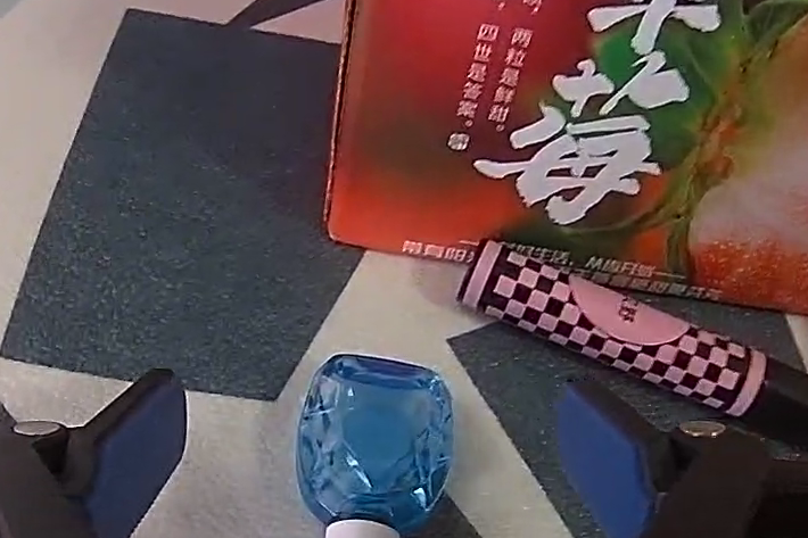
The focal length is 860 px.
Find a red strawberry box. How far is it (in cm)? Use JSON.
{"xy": [714, 11], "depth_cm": 16.1}
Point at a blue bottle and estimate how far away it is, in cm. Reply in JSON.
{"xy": [372, 448], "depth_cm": 15.6}
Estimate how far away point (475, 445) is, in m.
0.178
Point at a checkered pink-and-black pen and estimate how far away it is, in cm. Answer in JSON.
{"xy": [726, 375], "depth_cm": 18.3}
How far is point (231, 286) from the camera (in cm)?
20.2
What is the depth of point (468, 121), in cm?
18.6
